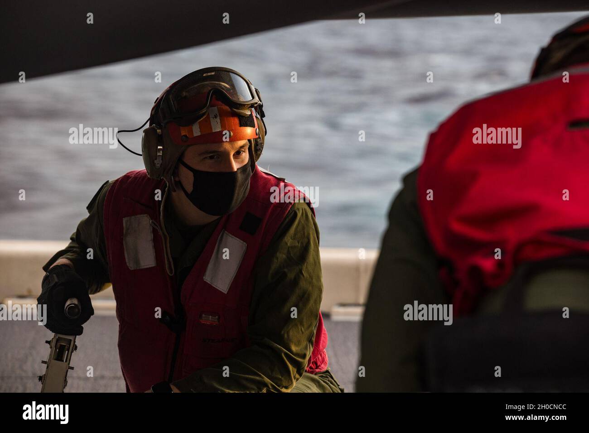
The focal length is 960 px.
What is the depth value of the man in red vest at (x=200, y=253)? Use meters.
2.08 metres.

From where this photo was taken, how far away is the black glove? Use meters.
2.07 metres from the camera.

How far are the headset ear cup at (x=152, y=152) and the man in red vest at (x=200, y=253) from each other? Use meters.
Somewhere around 0.24 metres.

How far is the spot at pixel (x=231, y=84) from where the picture was taken? Use meters.
It's about 2.06 metres away.

